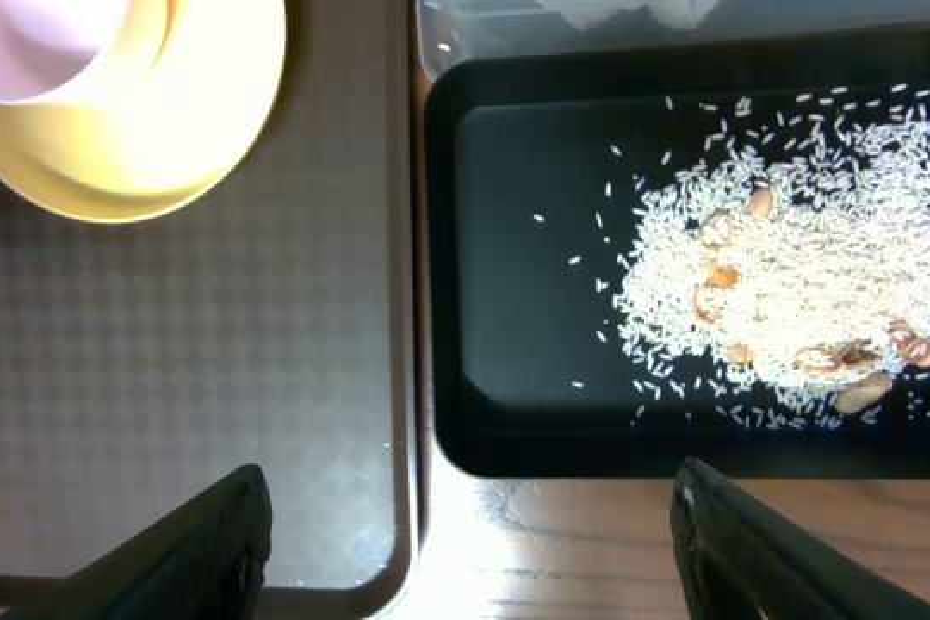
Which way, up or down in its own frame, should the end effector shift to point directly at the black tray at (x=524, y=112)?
Move up.
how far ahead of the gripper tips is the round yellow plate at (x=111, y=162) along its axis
23 centimetres or so.
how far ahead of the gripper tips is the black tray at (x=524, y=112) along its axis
22 centimetres or so.
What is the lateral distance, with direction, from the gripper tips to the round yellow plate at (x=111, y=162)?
19 centimetres left, approximately.
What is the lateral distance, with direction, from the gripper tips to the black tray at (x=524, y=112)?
For the black tray at (x=524, y=112): 3 centimetres right.
